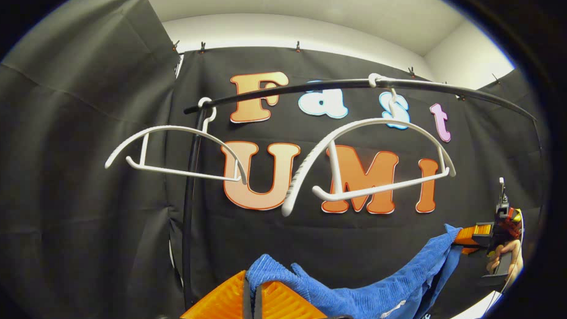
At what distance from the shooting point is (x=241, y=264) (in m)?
0.754

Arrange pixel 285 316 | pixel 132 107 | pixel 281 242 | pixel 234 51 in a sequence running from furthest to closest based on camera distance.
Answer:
pixel 234 51, pixel 281 242, pixel 132 107, pixel 285 316

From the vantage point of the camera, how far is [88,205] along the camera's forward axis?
0.329 m

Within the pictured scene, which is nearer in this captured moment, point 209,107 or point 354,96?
point 209,107

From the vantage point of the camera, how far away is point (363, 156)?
79.5 cm

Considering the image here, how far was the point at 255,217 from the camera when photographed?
78.6 centimetres

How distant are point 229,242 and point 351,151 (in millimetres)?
699

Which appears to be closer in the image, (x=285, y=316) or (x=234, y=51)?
(x=285, y=316)

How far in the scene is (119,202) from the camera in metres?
0.479

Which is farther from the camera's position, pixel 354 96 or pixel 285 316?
pixel 354 96

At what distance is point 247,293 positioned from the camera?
0.093 m

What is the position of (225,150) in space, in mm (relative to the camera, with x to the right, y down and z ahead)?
(-254, -47, 830)

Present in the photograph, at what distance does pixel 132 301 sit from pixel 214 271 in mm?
450

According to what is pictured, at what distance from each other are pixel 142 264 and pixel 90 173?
0.476 m

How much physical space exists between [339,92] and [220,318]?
96.2 cm

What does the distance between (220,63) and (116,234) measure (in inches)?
41.51

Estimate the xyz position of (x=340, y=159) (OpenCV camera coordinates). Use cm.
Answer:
(23.6, -0.5, 79.1)

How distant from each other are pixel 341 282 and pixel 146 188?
100.5cm

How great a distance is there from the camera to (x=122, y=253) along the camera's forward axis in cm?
43.3

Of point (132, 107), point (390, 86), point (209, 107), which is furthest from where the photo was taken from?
point (132, 107)

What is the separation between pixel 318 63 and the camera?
3.005 ft

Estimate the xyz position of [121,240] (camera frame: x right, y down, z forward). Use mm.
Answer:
(-559, 313, 451)

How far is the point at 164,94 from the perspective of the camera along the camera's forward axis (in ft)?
2.625
